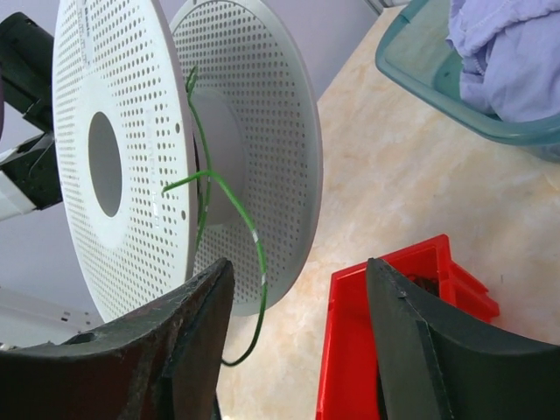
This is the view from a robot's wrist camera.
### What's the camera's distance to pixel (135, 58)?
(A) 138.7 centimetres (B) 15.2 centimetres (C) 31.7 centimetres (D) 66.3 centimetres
(B)

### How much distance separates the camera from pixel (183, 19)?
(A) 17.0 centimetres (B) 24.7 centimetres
(B)

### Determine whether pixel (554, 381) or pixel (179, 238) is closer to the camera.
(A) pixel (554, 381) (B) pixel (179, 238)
(A)

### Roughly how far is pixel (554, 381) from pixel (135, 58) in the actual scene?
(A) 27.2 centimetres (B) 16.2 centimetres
(B)

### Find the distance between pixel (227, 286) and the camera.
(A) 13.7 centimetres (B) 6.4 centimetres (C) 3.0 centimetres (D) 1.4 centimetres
(A)

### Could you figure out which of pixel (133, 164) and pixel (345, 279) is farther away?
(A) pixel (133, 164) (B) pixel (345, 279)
(B)

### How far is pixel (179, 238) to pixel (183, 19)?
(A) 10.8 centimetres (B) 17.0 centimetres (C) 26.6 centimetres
(B)

